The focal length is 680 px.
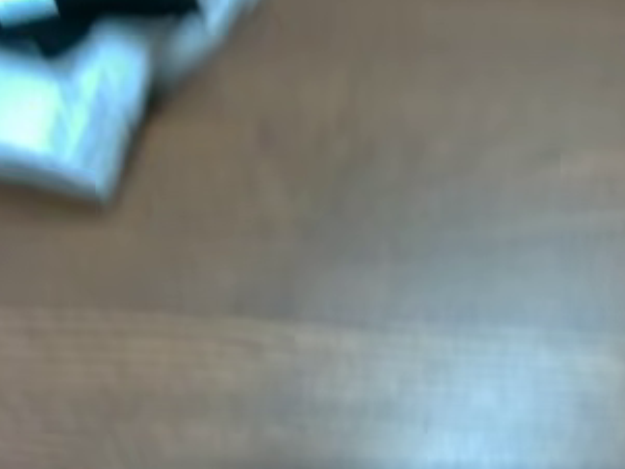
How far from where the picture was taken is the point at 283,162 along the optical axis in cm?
41.2

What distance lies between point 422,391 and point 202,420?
11.5cm

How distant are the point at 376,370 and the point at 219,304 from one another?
0.093 metres

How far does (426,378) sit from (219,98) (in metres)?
0.212

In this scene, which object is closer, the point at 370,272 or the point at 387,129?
the point at 370,272

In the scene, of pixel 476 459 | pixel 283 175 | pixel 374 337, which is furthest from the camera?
pixel 283 175

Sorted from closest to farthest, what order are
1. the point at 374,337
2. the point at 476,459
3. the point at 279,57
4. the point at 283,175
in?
the point at 476,459 → the point at 374,337 → the point at 283,175 → the point at 279,57

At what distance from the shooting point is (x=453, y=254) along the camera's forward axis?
383mm

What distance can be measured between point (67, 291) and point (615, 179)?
0.323 metres

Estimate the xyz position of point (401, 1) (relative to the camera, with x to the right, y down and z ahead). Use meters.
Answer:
(0.061, -0.156, 0.457)

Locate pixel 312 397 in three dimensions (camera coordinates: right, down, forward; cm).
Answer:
(0.1, 8.6, 35.7)

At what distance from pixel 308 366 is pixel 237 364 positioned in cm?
3.7

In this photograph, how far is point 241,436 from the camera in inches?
13.84

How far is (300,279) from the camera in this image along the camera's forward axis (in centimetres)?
38.3

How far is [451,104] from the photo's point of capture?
423 millimetres

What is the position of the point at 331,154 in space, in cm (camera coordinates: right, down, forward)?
(1.3, -4.7, 41.3)

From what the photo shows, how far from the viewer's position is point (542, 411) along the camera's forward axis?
34.5 cm

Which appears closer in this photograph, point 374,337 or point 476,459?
point 476,459

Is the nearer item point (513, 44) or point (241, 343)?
point (241, 343)

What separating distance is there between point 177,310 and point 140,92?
4.58 inches

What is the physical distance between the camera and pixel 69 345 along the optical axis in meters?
0.376

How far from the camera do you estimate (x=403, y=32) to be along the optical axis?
0.446m

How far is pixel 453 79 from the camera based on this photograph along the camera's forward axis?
16.92 inches
